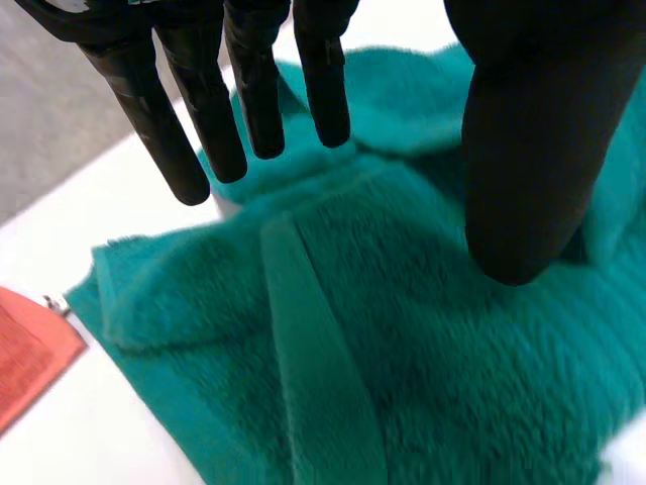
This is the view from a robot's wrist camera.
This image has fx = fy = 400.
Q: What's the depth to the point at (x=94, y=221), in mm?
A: approximately 388 millimetres
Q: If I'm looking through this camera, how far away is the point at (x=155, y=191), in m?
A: approximately 0.372 metres
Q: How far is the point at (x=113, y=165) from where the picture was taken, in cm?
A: approximately 52.7 centimetres
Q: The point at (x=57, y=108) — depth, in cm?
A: approximately 49.7 centimetres
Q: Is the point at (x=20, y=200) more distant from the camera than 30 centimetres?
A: yes
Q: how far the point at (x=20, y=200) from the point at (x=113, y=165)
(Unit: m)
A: approximately 0.119 metres
